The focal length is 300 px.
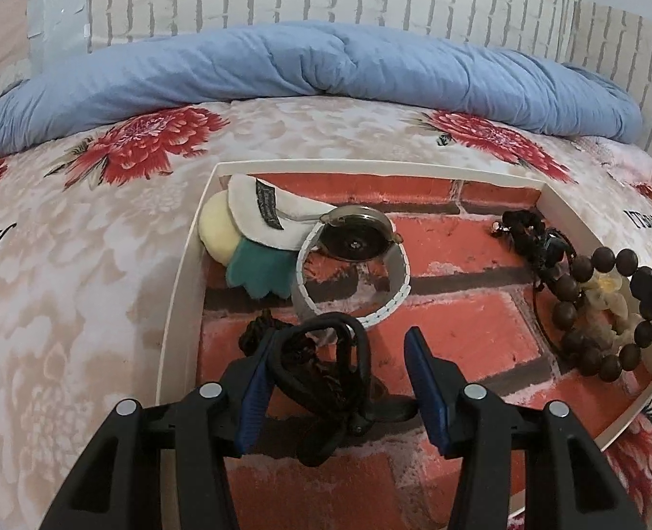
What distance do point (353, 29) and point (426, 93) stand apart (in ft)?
0.717

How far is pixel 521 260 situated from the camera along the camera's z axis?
0.204 m

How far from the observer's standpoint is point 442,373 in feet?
0.271

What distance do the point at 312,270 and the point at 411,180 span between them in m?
0.125

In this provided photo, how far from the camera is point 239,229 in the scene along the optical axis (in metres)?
0.146

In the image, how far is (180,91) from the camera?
41.1cm

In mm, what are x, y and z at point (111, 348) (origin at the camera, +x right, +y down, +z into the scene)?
(-120, 47, 129)

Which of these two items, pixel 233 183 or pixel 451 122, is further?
pixel 451 122

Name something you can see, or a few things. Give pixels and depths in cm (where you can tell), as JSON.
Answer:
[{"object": "bed", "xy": [77, 292]}, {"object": "brick-print tray", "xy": [183, 292], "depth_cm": 13.1}, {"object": "white-strapped watch", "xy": [354, 268], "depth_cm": 18.4}]

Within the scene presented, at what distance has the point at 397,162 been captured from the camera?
228 millimetres

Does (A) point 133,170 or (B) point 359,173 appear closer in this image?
(B) point 359,173

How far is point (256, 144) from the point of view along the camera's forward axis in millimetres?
315

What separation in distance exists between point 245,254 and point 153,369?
78 mm

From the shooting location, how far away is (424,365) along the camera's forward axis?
0.290 feet

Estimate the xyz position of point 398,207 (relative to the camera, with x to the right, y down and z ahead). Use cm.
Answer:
(5.9, -4.7, 23.6)

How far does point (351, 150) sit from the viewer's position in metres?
0.314

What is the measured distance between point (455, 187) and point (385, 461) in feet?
0.756

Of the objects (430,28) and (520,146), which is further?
(430,28)
